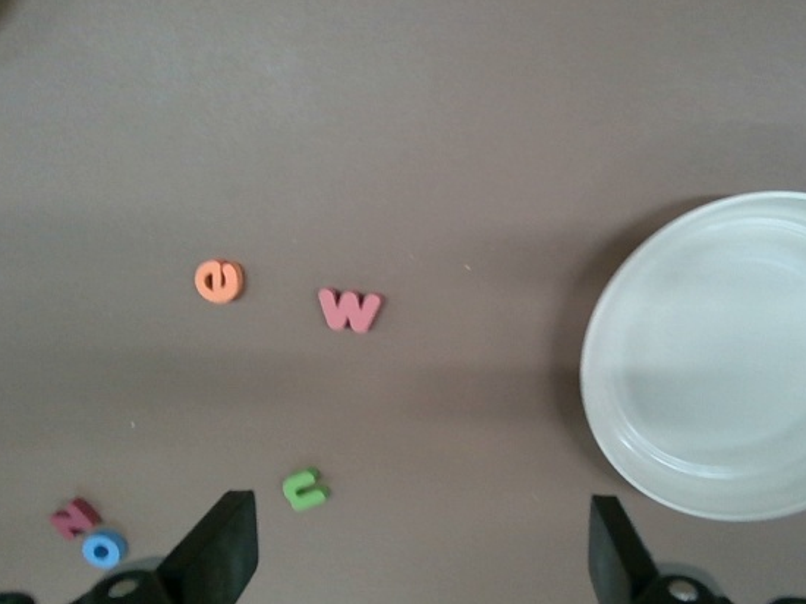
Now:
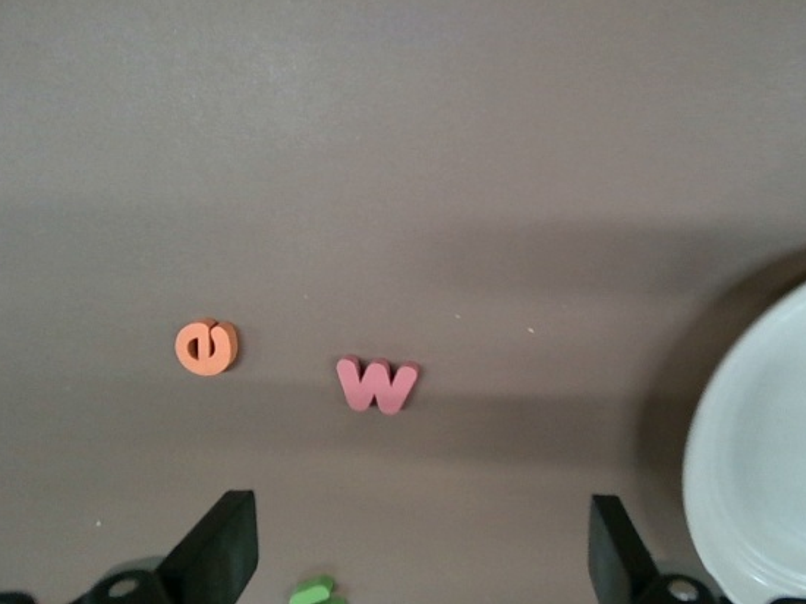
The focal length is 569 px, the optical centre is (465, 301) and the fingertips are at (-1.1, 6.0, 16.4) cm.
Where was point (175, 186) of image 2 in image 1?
[194, 157]
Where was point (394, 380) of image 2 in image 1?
[362, 306]
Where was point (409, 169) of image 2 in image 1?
[373, 143]
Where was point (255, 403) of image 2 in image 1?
[256, 325]
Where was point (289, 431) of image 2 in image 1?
[282, 348]
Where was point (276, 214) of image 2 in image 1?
[271, 177]
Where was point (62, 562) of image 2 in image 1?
[105, 457]
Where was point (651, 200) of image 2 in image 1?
[553, 168]
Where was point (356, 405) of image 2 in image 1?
[334, 325]
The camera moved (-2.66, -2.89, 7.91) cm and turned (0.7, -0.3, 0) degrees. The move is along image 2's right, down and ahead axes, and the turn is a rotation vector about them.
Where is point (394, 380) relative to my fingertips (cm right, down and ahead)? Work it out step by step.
In image 1: (362, 306)
Lens distortion: small
Without the rotation = (362, 306) rotated by (-0.7, 0.3, 0) degrees = (365, 313)
Disparity in y = 313 - 380 = -67 px
Pixels from centre = 313 - 301 = 12 px
Depth = (focal length * move down - pixels from centre * move ahead) / disparity = (569 * (-2.89) - 12 * 7.91) / (-67) = (-1644.41 - 94.92) / (-67) = -1739.33 / (-67) = 26.0 cm
Right of the camera = (x - centre x) * depth / focal length = (394 - 465) * 26.0 / 569 = -3.2 cm
Down from the camera = (y - centre y) * depth / focal length = (380 - 301) * 26.0 / 569 = 3.6 cm
Offset = (right, down, depth) - fingertips = (-3.2, 3.6, 26.0) - (-1.1, 6.0, 16.4) = (-2.1, -2.4, 9.6) cm
Would the fingertips close on that exact spot? no
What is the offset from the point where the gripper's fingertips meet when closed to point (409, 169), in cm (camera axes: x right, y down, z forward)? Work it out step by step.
In image 1: (373, 143)
Lens distortion: small
Without the rotation = (373, 143) rotated by (-0.7, 0.3, 0) degrees = (376, 151)
Disparity in x = 376 - 409 = -33 px
Pixels from centre = 376 - 465 = -89 px
Depth = (focal length * move right - pixels from centre * move ahead) / disparity = (569 * (-2.66) - (-89) * 7.91) / (-33) = (-1513.54 - (-703.99)) / (-33) = -809.55 / (-33) = 24.5 cm
Right of the camera = (x - centre x) * depth / focal length = (409 - 465) * 24.5 / 569 = -2.4 cm
Down from the camera = (y - centre y) * depth / focal length = (169 - 301) * 24.5 / 569 = -5.7 cm
Offset = (right, down, depth) - fingertips = (-2.4, -5.7, 24.5) - (-1.1, 6.0, 16.4) = (-1.3, -11.7, 8.1) cm
Would the fingertips close on that exact spot? no
